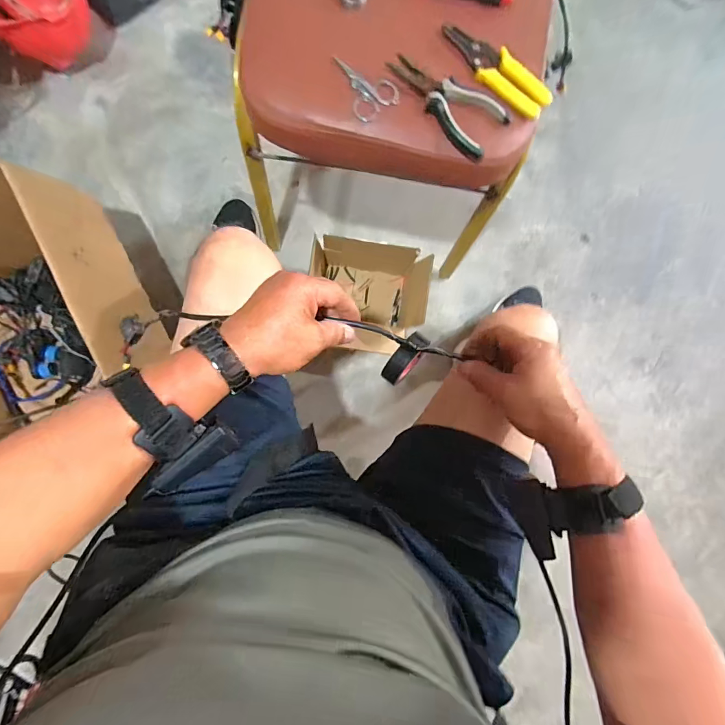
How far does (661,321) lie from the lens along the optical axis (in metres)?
0.943

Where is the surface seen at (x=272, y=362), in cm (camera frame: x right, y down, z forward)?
(-7.2, 0.0, 31.6)

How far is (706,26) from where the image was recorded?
101.1 cm

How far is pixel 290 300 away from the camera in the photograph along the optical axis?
0.318m

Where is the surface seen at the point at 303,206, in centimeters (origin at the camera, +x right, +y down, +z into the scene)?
(-13.7, -36.2, 92.4)

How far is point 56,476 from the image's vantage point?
0.794 ft

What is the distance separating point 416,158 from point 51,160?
0.866 m

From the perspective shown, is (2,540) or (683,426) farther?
(683,426)

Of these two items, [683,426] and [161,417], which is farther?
[683,426]

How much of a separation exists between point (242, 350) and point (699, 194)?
1197mm

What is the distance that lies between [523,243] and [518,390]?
2.359 feet

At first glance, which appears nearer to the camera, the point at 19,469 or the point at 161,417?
the point at 19,469

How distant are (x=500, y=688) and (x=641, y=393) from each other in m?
0.792

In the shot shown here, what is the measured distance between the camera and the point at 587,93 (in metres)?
0.971

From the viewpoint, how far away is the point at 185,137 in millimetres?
850

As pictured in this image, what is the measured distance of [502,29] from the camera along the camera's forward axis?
504 mm

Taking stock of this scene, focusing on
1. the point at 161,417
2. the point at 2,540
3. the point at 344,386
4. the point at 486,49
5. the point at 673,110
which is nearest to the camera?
the point at 2,540

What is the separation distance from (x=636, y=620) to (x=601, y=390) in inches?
29.26

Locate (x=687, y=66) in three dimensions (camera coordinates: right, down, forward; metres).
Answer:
(0.817, -0.744, 0.996)

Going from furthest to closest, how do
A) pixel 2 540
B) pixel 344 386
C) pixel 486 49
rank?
pixel 344 386 → pixel 486 49 → pixel 2 540

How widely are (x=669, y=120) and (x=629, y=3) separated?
34.4 centimetres

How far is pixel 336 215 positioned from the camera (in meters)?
0.930

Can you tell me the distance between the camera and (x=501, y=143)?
492 millimetres
